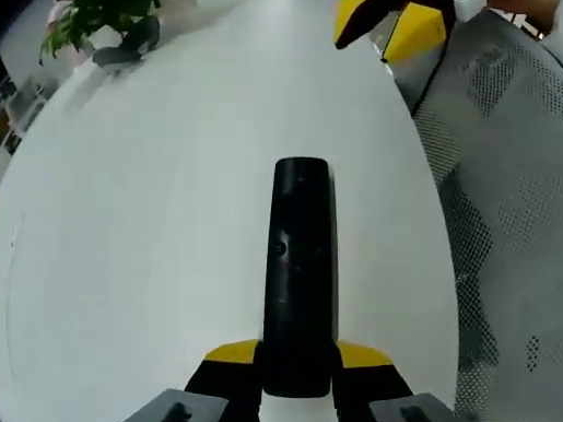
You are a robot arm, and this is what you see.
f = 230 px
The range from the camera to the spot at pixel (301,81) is 23.7 centimeters.
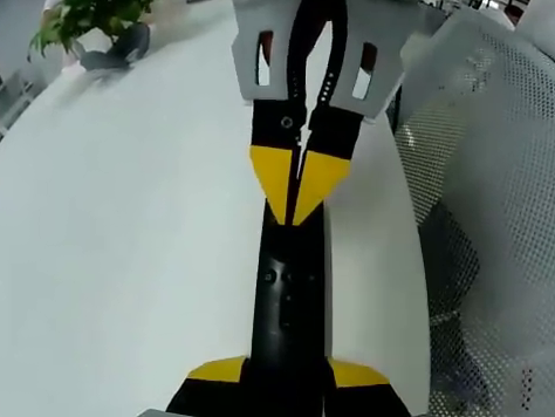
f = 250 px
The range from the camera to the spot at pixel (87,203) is 19.4 centimeters.
